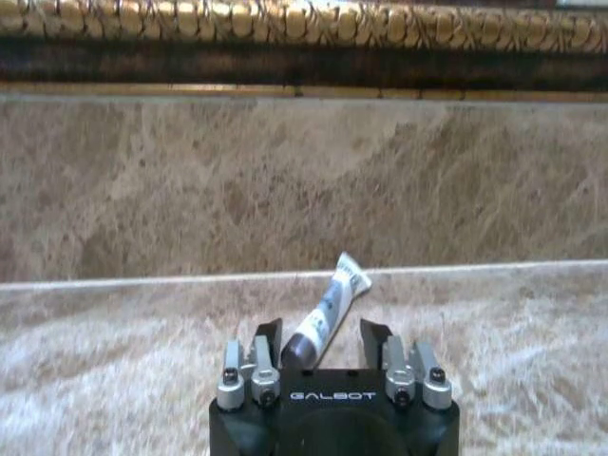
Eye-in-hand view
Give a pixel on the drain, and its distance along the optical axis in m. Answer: not in frame
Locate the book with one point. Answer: book not visible
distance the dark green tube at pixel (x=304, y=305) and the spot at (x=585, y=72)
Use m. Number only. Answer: not visible
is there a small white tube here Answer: yes
